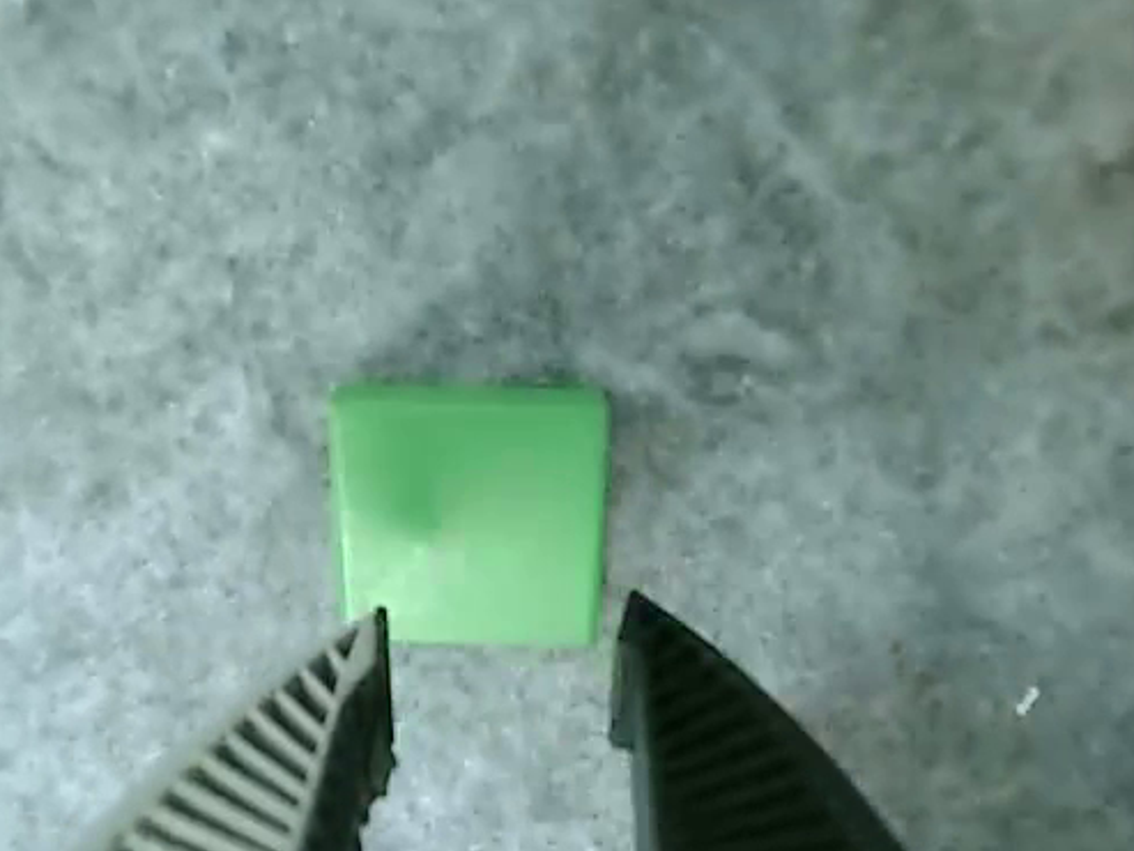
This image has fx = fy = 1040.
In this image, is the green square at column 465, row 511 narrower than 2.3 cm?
No.
